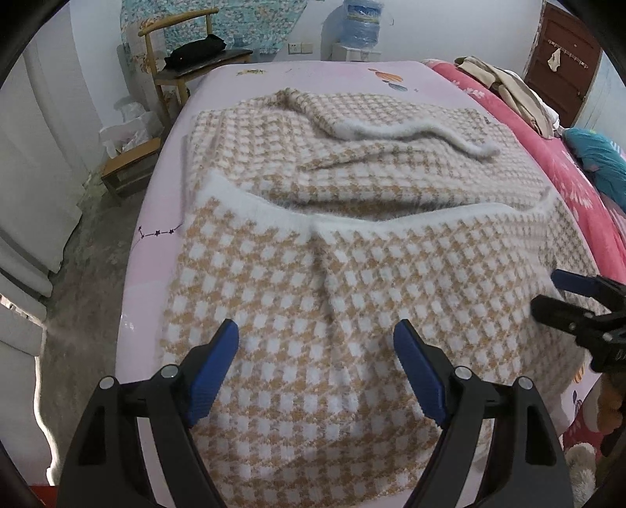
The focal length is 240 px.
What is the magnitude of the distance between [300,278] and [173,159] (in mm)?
199

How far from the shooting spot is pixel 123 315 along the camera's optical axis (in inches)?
5.23

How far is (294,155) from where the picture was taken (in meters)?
0.170

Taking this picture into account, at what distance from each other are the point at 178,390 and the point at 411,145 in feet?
0.690

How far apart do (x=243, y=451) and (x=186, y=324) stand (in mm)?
68

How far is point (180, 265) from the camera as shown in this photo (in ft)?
0.368

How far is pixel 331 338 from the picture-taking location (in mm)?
120

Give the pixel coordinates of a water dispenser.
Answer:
[358, 37]

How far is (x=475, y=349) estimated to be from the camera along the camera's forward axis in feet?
0.339

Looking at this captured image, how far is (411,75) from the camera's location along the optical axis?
39.1 cm

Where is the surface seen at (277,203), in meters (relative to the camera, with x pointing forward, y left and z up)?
(0.146, 0.022, 0.038)

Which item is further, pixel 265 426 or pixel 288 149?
pixel 288 149

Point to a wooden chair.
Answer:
[168,74]

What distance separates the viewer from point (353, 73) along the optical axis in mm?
369

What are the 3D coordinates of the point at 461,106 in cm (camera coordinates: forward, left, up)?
(31.8, -28.1, 29.8)

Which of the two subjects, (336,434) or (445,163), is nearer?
(336,434)

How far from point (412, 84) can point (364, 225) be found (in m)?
0.442

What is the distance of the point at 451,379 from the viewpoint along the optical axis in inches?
2.64
